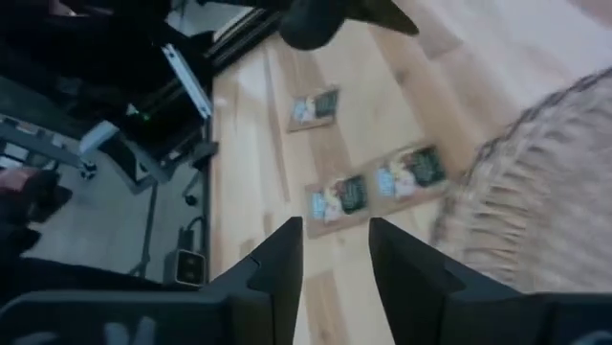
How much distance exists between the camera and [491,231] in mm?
251

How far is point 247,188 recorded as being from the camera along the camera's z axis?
446 millimetres

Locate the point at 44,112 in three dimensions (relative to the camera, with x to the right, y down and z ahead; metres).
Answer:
(-0.890, -0.211, 1.038)

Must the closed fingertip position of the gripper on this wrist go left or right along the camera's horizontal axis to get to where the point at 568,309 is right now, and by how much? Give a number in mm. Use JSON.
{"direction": "right", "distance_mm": 19}

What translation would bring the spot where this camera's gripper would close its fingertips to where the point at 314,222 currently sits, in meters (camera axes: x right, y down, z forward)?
(-0.002, 0.036, 0.244)

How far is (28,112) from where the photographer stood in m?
1.04

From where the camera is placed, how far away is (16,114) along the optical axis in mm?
1061

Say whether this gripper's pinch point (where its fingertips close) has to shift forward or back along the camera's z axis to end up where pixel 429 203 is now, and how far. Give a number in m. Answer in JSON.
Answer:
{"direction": "forward", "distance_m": 0.183}

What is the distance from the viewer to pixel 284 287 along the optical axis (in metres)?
0.07

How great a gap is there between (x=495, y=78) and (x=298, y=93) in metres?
0.26

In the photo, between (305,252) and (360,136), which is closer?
(305,252)

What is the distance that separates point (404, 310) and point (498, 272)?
0.677 feet

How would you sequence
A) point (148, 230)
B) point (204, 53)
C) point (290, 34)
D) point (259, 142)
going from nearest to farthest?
point (290, 34), point (259, 142), point (204, 53), point (148, 230)

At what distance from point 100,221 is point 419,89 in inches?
117.10

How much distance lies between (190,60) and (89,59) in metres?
0.28

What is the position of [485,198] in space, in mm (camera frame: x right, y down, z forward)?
(153, 21, 264)

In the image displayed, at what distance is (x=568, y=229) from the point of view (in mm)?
224

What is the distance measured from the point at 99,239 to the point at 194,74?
8.072 feet

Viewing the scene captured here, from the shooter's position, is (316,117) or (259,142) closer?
(316,117)

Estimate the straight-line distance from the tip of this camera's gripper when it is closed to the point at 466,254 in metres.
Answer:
0.19

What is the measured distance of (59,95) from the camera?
669mm

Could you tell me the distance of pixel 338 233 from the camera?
333mm

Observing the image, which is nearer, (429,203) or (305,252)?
(429,203)

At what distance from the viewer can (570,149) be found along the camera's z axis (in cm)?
24.6

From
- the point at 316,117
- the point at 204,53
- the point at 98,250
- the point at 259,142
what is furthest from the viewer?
the point at 98,250

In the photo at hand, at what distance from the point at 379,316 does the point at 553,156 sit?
197 mm

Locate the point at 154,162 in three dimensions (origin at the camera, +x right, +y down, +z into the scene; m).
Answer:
(-0.663, -0.054, 1.339)
